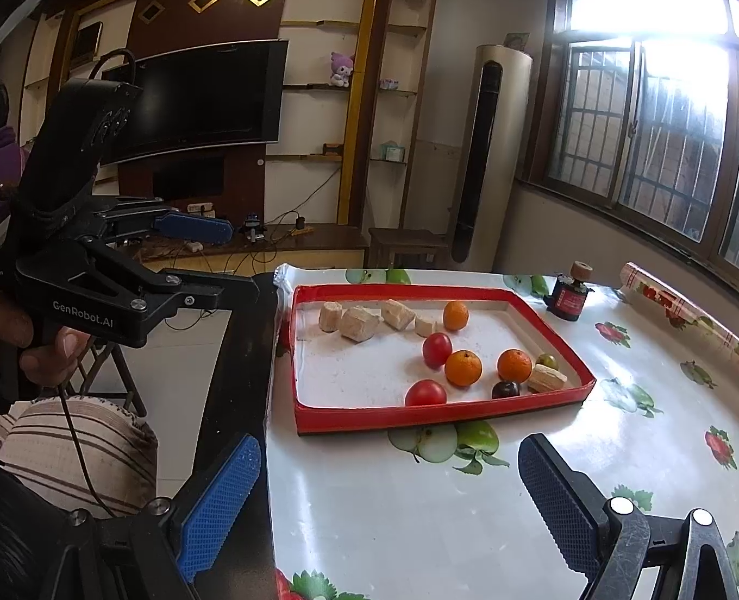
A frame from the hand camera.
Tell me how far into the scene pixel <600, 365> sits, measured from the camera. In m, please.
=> About 0.36 m from the camera.
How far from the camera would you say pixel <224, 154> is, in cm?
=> I'd say 185 cm.
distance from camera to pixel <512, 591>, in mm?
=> Looks like 130 mm.
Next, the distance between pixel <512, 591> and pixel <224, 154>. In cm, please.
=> ~229 cm
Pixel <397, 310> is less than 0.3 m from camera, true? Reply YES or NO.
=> NO.
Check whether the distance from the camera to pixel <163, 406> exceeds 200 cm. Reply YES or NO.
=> NO.
